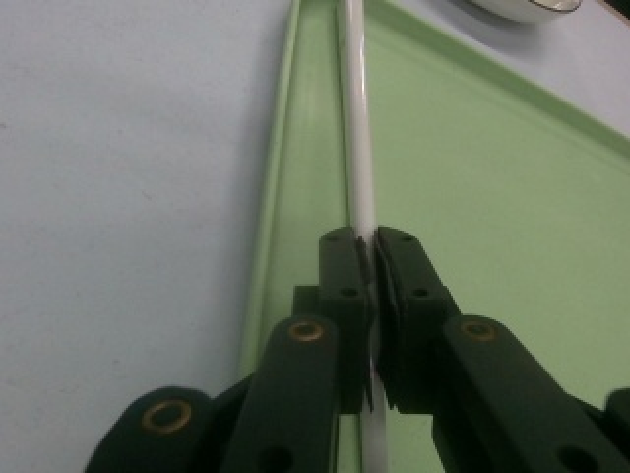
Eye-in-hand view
(1) Are the camera and the point at (443, 87) separated by more than 500 mm?
Solution: No.
(2) What's the as-the-crow-flies distance from the point at (552, 371) to the point at (355, 180)?
Solution: 118 mm.
(3) Give the depth of the point at (418, 290) relative to the camera.
Solution: 78 mm.
(4) ok so the point at (540, 123) and the point at (355, 180), which one is further away from the camera in this shot
Solution: The point at (540, 123).
(5) Is the point at (552, 371) located more distant from the camera compared to the point at (471, 318)?
Solution: Yes.
(6) Less than 76 mm from the camera: is that where the point at (410, 190) is?
Solution: No.
